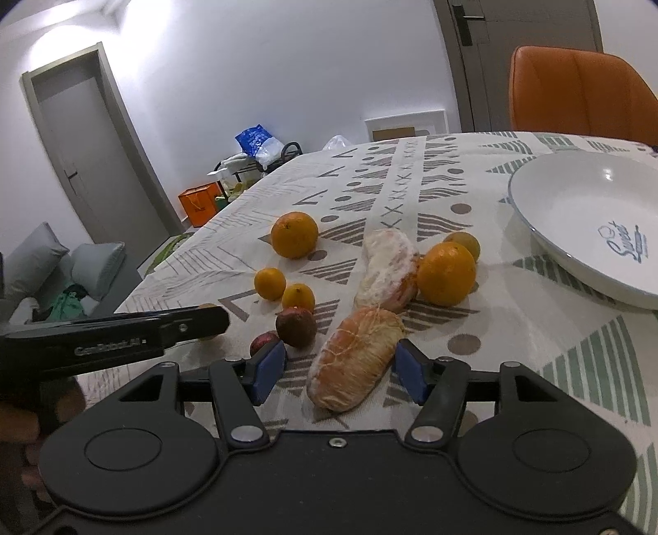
What width must the gripper clear to close on the large orange at 293,235? -> The physical width of the large orange at 293,235 comes out to 4 cm.
From this vantage point, how far off is the white plate? -> The depth of the white plate is 20 cm.
Along the viewing direction, how far away is the large orange at 293,235? -> The distance from the camera to the large orange at 293,235 comes out to 26 cm.
